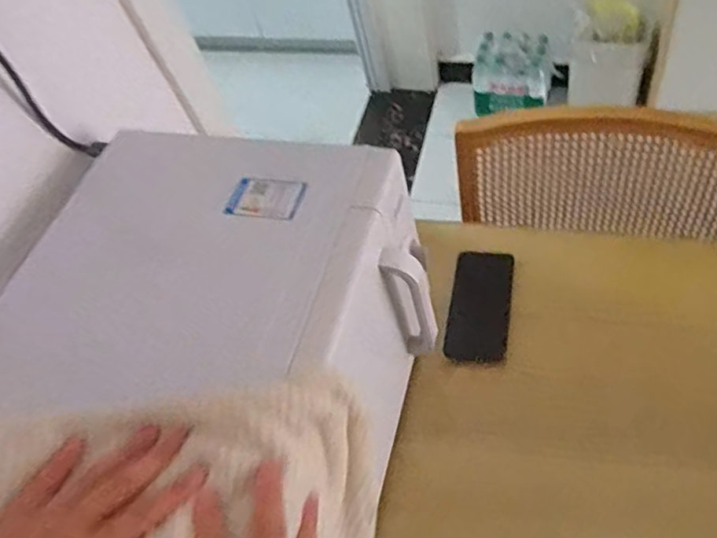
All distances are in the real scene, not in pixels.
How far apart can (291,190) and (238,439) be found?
24.8cm

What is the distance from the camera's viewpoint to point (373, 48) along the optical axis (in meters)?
2.362

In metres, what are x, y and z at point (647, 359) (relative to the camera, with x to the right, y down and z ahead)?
(0.358, 0.111, 0.659)

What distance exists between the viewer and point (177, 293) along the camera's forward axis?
2.181ft

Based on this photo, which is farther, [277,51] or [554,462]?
[277,51]

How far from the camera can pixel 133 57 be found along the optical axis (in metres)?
0.805

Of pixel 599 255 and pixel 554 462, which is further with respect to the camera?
pixel 599 255

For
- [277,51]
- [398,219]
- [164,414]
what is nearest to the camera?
[164,414]

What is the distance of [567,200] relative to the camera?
3.117ft

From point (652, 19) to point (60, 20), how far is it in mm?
1732

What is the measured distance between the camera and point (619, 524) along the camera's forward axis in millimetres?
606

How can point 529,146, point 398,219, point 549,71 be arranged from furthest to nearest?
point 549,71, point 529,146, point 398,219

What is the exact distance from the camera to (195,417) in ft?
1.376

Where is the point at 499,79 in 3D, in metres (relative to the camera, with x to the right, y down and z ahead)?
(0.518, -0.684, 2.079)

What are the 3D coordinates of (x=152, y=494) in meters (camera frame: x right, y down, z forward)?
(-0.123, 0.141, 0.388)

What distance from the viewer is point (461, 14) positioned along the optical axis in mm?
2124

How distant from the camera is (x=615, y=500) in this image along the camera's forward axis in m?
0.612

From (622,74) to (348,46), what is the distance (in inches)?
47.25

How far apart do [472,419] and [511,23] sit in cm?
177.3

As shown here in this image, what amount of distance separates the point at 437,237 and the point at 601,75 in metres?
1.484

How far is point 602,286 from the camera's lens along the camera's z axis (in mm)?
719

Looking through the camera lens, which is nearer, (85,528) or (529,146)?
(85,528)

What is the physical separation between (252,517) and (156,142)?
41.8 cm
